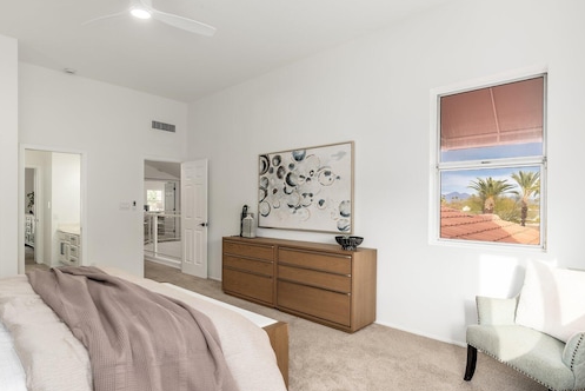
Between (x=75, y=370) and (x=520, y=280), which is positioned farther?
(x=520, y=280)

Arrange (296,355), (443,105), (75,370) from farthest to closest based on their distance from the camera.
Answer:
(443,105)
(296,355)
(75,370)

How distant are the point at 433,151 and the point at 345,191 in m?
0.98

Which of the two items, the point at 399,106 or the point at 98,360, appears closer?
the point at 98,360

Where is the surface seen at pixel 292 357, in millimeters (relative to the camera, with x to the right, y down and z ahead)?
(-5, 1300, 2696)

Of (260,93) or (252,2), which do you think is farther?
(260,93)

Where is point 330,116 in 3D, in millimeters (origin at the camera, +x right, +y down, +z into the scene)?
(423, -904, 3955)

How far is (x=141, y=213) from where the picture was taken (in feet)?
17.2

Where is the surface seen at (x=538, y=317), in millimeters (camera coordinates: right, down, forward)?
(1577, 787, 2238)

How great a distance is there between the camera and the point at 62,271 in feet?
8.23

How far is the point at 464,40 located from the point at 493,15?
0.26m

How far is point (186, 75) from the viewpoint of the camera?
4.69m

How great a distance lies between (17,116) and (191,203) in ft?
8.58

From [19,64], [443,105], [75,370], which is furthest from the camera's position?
[19,64]

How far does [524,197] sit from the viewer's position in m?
2.86

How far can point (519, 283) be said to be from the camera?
2.77 meters

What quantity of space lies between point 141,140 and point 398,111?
12.9 ft

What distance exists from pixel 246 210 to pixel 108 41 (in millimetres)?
2544

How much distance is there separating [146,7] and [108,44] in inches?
61.7

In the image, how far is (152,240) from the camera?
7722 mm

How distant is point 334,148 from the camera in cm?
388

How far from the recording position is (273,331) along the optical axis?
6.53ft

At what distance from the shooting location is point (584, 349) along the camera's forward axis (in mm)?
1787
